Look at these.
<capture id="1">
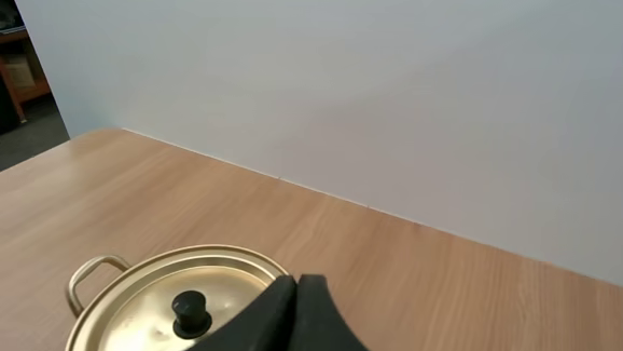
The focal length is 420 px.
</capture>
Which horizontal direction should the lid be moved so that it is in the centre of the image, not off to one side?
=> right
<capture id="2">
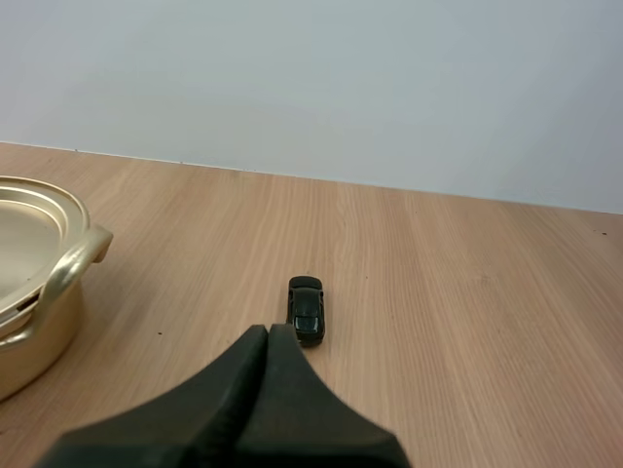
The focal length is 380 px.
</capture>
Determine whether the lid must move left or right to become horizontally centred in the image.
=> right
